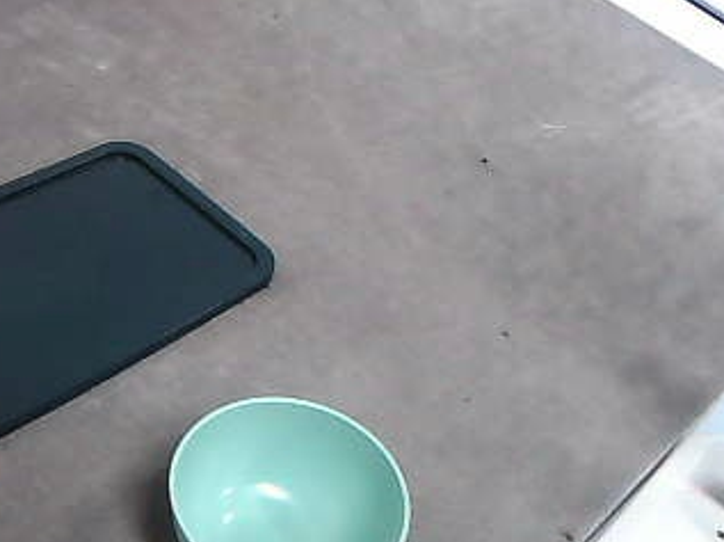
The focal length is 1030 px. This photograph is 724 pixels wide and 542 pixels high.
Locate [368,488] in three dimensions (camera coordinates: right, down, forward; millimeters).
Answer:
(4, 115, 544)

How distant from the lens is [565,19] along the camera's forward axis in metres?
1.085

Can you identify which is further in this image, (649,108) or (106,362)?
(649,108)

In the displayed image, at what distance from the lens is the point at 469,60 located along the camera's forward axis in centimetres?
97.3

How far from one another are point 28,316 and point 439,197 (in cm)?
33.7

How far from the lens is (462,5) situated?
1048mm

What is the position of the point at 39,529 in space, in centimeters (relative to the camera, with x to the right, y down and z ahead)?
(-16.2, 12.9, 50.5)

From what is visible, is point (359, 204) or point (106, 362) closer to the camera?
point (106, 362)

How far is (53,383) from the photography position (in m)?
0.573

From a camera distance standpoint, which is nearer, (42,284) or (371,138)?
(42,284)

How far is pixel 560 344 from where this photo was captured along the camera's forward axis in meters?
0.717

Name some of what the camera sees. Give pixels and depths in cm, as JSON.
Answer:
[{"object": "bowl", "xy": [288, 504], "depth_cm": 55.4}]

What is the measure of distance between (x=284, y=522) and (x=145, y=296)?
18.0 cm

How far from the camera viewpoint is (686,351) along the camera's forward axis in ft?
2.457

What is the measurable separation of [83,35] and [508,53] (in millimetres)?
392

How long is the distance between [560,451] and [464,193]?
9.86 inches

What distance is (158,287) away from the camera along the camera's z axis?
0.651m

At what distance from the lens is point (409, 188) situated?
2.639 ft
